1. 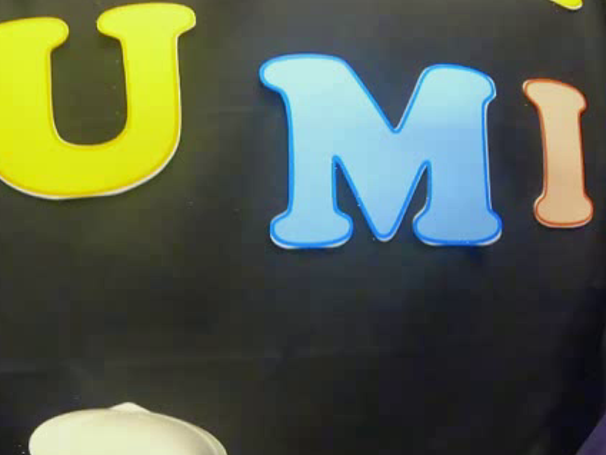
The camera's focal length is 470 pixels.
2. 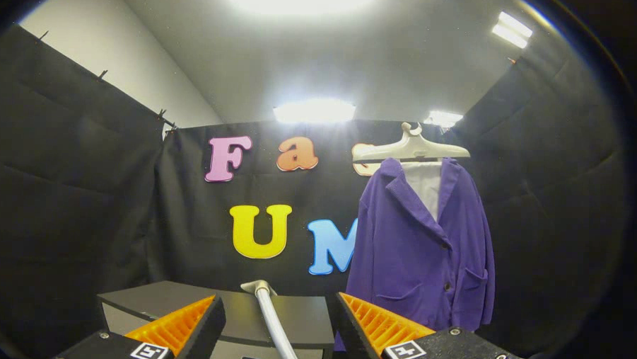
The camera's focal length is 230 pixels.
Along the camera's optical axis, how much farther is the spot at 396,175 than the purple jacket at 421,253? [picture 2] Approximately 8.3 cm.
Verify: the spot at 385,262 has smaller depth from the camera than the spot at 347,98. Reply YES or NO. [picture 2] YES
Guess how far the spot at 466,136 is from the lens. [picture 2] It's roughly 118.0 cm from the lens.
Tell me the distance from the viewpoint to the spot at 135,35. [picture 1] The depth is 55.4 cm.
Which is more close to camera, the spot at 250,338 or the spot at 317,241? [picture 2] The spot at 250,338 is closest.
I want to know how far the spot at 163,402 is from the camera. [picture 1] Maybe 63.6 cm.
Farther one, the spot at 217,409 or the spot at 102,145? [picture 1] the spot at 217,409
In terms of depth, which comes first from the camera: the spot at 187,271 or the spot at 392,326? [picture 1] The spot at 187,271, I think.
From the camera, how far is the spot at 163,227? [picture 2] I'd estimate 101.8 cm.
